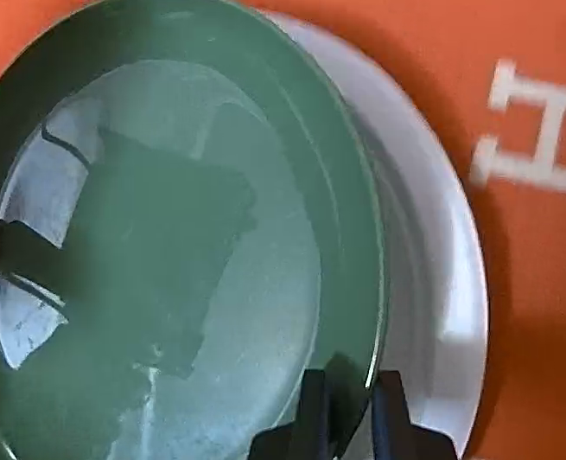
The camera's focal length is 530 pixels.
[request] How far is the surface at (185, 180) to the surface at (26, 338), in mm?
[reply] 91 mm
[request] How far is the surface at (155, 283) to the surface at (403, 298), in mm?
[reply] 78 mm
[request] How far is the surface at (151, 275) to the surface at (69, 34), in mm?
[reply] 90 mm
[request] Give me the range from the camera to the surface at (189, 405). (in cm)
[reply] 15.6 cm
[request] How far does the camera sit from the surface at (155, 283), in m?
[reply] 0.166 m
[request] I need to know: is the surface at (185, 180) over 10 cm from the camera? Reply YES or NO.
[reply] YES
